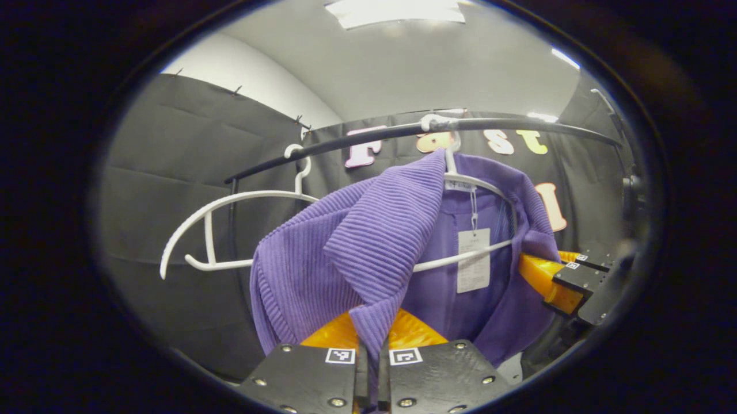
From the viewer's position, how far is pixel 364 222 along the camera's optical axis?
0.378 ft

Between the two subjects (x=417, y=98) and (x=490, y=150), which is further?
(x=417, y=98)

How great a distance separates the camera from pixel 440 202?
137 mm

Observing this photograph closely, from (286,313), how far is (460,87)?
2.77 metres

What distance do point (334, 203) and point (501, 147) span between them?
1.14 m

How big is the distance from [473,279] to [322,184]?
1034 mm

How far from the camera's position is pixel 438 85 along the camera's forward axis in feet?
5.62

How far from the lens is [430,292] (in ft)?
0.61

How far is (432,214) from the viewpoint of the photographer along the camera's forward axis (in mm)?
127

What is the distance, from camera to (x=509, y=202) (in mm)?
203

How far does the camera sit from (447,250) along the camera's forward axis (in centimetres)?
19.2

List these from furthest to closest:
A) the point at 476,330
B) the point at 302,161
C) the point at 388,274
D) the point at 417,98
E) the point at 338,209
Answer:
the point at 417,98 > the point at 302,161 > the point at 476,330 > the point at 338,209 > the point at 388,274

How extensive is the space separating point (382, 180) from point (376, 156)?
0.98 m

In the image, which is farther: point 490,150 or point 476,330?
point 490,150

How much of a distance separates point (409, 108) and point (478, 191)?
277.3cm

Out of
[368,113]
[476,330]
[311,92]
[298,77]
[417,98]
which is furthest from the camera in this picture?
[368,113]

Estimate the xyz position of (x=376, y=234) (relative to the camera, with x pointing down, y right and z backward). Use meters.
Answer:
(0.017, 0.005, -0.110)

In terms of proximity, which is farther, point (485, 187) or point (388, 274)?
point (485, 187)

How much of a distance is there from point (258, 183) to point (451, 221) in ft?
3.34

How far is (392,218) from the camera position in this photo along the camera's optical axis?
0.12 m

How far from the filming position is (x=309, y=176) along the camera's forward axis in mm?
1120

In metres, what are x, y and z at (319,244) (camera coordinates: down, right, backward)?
(0.028, -0.034, -0.124)

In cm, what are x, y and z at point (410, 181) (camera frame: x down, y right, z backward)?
(-2.6, 3.4, -14.2)
